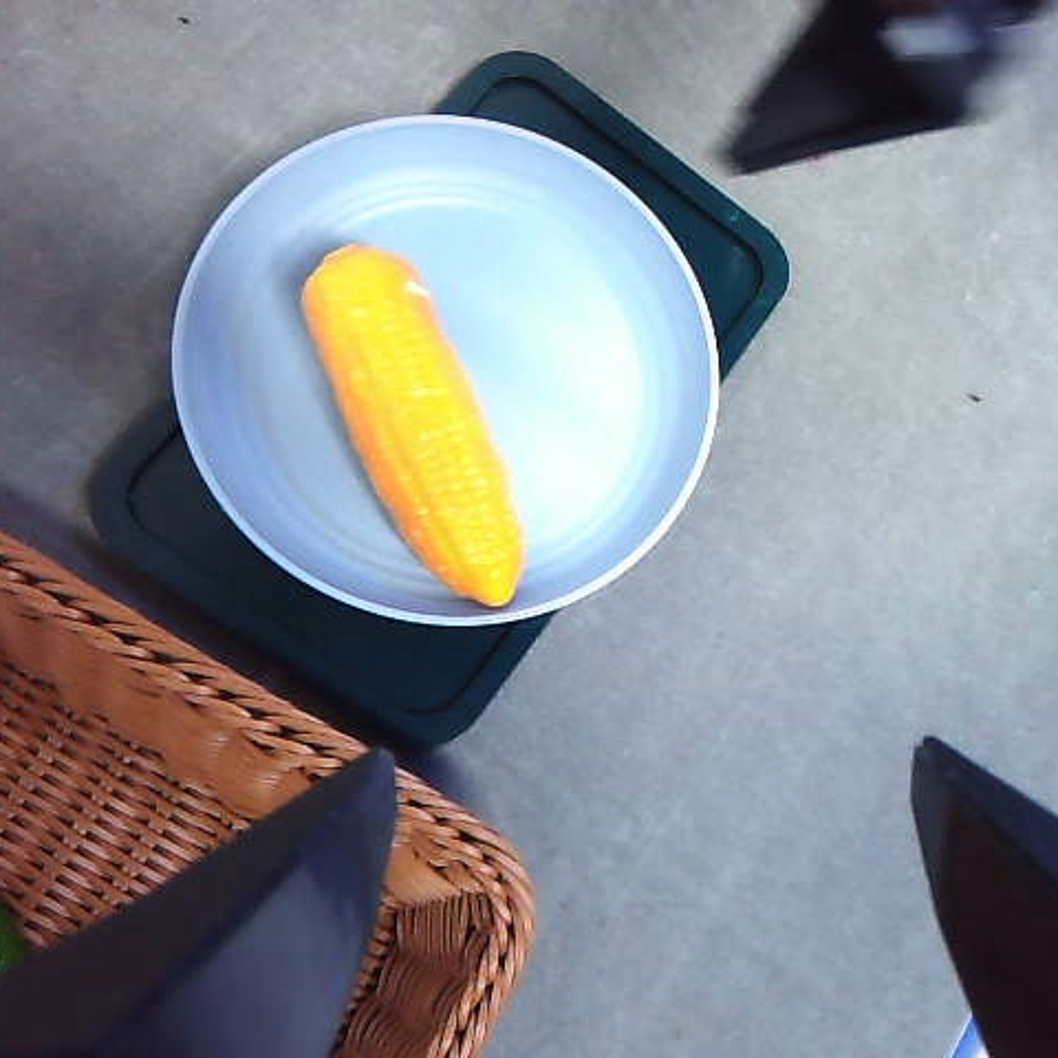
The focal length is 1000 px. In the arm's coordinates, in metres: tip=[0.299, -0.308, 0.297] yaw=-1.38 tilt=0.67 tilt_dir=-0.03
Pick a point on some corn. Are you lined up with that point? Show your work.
Corn: at (408, 406)
Spot straight below the gripper: (547, 811)
Offset right in the image ≈ -0.055 m
Offset up in the image ≈ 0.139 m
Image right, in the arm's axes = (cos(yaw), sin(yaw)) = (cos(-1.38), sin(-1.38)) = (0.190, -0.982)
Image up, in the arm's axes = (-sin(yaw), cos(yaw)) = (0.982, 0.190)
Move = offset right × image right + offset up × image up = -0.055 × (0.190, -0.982) + 0.139 × (0.982, 0.190) = (0.126, 0.080) m
Goal = tip + move = (0.299, -0.308) + (0.126, 0.080) = (0.425, -0.228) m
Distance to move = √(0.126² + 0.080²) = 0.149 m
Lined up (within 0.02 m)? 0.149 ≥ 0.02, so no
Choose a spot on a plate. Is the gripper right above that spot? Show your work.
Plate: at (569, 307)
Spot straight below the gripper: (547, 811)
Offset right in the image ≈ 0.004 m
Offset up in the image ≈ 0.206 m
Image right, in the arm's axes = (cos(yaw), sin(yaw)) = (cos(-1.38), sin(-1.38)) = (0.190, -0.982)
Image up, in the arm's axes = (-sin(yaw), cos(yaw)) = (0.982, 0.190)
Move = offset right × image right + offset up × image up = 0.004 × (0.190, -0.982) + 0.206 × (0.982, 0.190) = (0.203, 0.035) m
Goal = tip + move = (0.299, -0.308) + (0.203, 0.035) = (0.502, -0.273) m
Distance to move = √(0.203² + 0.035²) = 0.206 m
Lined up (within 0.02 m)? 0.206 ≥ 0.02, so no
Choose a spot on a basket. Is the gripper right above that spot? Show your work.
Basket: at (104, 754)
Spot straight below the gripper: (547, 811)
Offset right in the image ≈ -0.152 m
Offset up in the image ≈ 0.020 m
Image right, in the arm's axes = (cos(yaw), sin(yaw)) = (cos(-1.38), sin(-1.38)) = (0.190, -0.982)
Image up, in the arm's axes = (-sin(yaw), cos(yaw)) = (0.982, 0.190)
Move = offset right × image right + offset up × image up = -0.152 × (0.190, -0.982) + 0.020 × (0.982, 0.190) = (-0.009, 0.153) m
Goal = tip + move = (0.299, -0.308) + (-0.009, 0.153) = (0.290, -0.155) m
Distance to move = √((-0.009)² + 0.153²) = 0.153 m
Lined up (within 0.02 m)? 0.153 ≥ 0.02, so no
